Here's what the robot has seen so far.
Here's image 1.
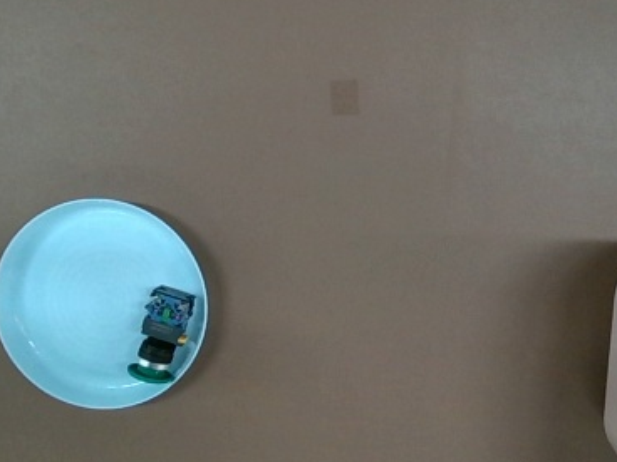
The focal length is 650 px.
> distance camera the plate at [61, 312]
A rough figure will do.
That's 589 mm.
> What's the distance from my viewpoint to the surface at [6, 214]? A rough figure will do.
It's about 588 mm away.
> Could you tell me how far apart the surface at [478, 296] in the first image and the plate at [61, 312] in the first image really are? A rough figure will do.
Looks like 370 mm.
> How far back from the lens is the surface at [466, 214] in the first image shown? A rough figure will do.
It's about 560 mm away.
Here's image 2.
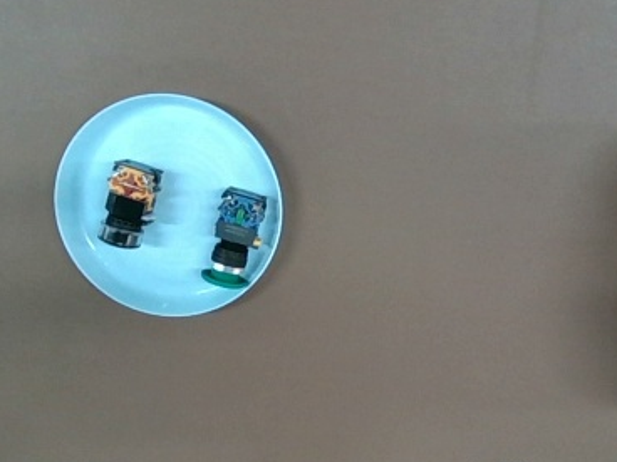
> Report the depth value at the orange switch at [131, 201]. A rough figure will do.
It's 526 mm away.
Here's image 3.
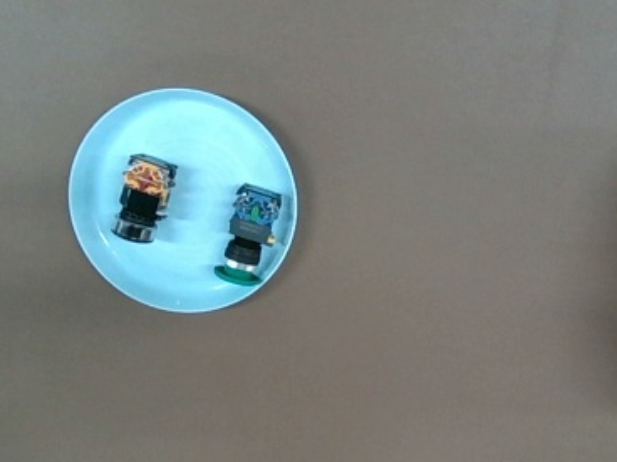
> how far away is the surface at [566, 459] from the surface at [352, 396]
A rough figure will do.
I'd say 209 mm.
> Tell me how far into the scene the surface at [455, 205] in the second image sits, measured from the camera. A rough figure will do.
The surface at [455, 205] in the second image sits about 543 mm away.
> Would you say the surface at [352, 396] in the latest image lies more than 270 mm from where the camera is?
Yep
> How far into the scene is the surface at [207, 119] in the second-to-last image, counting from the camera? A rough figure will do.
That's 534 mm.
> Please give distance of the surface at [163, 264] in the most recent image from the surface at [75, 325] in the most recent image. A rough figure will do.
I'd say 100 mm.
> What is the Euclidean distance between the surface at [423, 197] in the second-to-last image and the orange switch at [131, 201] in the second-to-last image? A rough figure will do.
Estimated: 237 mm.
